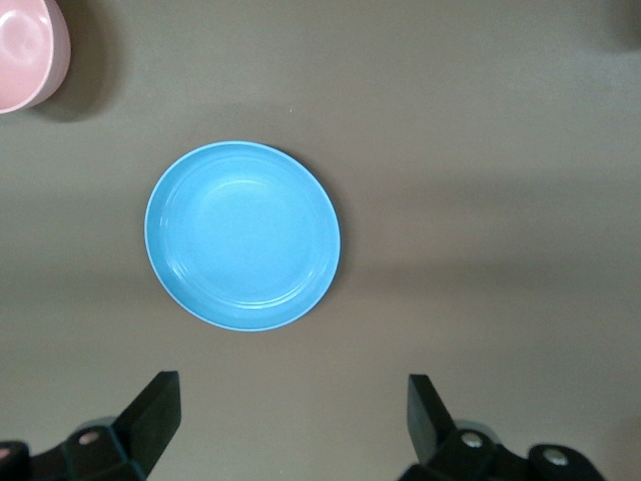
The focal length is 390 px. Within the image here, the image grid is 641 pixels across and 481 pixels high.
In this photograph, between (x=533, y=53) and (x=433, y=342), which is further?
(x=433, y=342)

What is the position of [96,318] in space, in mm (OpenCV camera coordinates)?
(-265, 89, 450)

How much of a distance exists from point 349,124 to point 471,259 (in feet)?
0.611

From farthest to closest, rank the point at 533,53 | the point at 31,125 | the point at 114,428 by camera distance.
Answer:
the point at 31,125 → the point at 533,53 → the point at 114,428

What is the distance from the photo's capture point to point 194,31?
14.07 inches

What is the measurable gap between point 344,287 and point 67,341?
1.113 ft

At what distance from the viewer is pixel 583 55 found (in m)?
0.345

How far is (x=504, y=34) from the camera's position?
34.3cm

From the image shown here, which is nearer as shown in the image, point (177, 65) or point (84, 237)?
point (177, 65)

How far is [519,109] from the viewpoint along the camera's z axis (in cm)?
36.0

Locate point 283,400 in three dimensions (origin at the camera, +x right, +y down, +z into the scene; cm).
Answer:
(-4.7, 19.1, 46.7)

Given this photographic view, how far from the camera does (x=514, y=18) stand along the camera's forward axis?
0.340m

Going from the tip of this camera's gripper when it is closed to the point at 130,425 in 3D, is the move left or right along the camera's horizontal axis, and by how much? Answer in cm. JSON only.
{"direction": "left", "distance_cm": 4.6}

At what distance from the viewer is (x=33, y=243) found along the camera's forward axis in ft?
1.401

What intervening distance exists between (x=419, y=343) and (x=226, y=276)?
226 millimetres

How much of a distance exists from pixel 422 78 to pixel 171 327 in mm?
377

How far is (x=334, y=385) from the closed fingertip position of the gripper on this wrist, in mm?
313

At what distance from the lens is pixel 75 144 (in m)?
0.394

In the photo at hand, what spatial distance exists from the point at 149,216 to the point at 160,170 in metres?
0.049

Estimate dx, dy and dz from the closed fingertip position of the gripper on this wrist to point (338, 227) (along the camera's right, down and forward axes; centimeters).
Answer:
(2.5, -7.3, 21.5)

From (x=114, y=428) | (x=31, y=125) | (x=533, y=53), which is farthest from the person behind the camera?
(x=31, y=125)

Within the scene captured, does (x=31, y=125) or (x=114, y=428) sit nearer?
(x=114, y=428)

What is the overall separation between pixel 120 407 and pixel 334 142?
0.419 m

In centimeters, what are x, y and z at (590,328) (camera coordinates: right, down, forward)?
(29.1, 9.4, 41.7)

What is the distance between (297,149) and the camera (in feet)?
1.255

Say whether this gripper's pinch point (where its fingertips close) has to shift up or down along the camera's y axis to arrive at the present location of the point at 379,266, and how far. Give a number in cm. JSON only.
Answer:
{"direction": "up", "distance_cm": 3.4}

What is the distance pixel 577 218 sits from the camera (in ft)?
1.264
